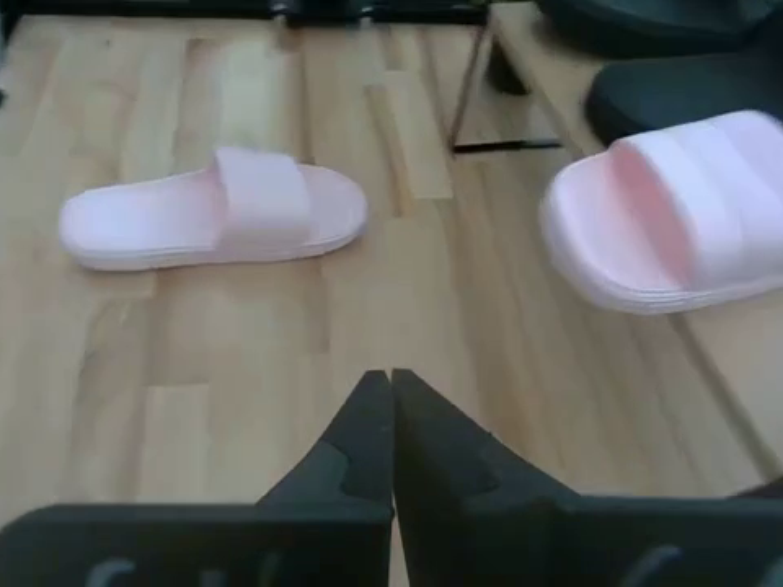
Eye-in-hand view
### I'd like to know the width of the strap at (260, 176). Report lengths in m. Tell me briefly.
To fit around the strap at (260, 176), the fingers should spread 0.067 m.

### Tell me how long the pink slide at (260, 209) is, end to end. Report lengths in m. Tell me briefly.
In real life, the pink slide at (260, 209) is about 0.250 m long.

